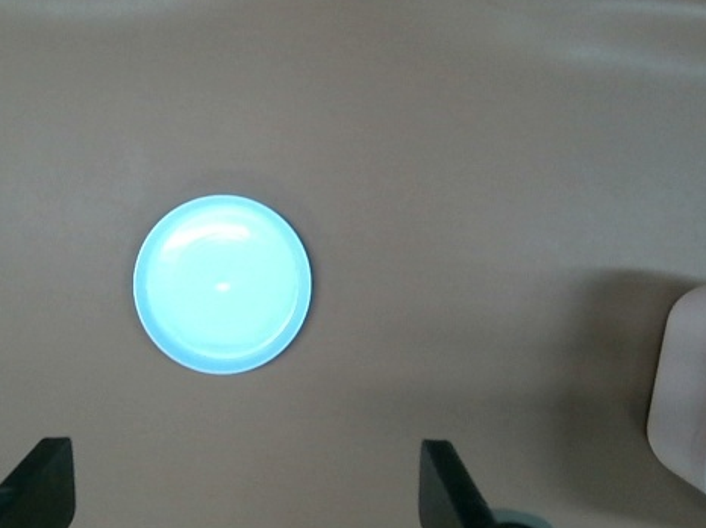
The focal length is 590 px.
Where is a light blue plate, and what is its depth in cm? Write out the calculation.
Pixel: (223, 279)
Opposite edges: (222, 195), (222, 374)
Span in the image = 374 - 195 = 179 px
Real span ≈ 18.6 cm
Depth = focal length × real span / span in the image = 590 × 18.6 / 179 = 61.3 cm
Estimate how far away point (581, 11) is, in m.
0.623
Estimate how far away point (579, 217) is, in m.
0.617
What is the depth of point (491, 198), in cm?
62.0
